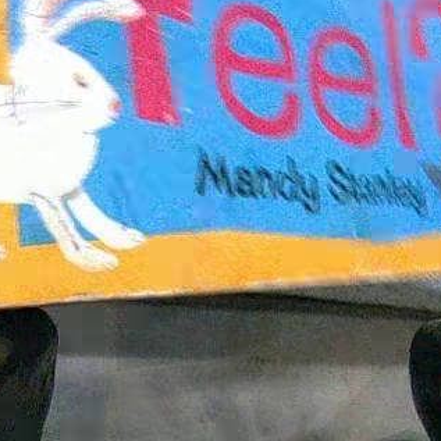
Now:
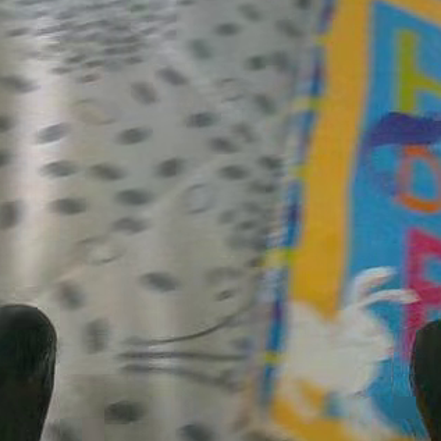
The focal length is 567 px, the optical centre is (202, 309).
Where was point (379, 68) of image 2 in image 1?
out of view
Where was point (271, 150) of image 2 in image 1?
out of view
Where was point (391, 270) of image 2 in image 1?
out of view
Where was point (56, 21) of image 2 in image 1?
out of view
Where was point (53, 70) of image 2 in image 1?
out of view
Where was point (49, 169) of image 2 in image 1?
out of view
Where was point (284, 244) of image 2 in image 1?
out of view
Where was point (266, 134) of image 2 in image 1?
out of view
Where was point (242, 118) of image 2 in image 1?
out of view
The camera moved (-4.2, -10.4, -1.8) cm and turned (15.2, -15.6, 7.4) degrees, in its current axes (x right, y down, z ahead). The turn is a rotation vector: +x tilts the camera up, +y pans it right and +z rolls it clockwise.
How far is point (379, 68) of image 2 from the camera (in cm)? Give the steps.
Match in image 1: out of view, so can't triangulate
Depth ≈ 19.1 cm
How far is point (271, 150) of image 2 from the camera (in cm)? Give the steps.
Match in image 1: out of view, so can't triangulate
Depth ≈ 16.9 cm
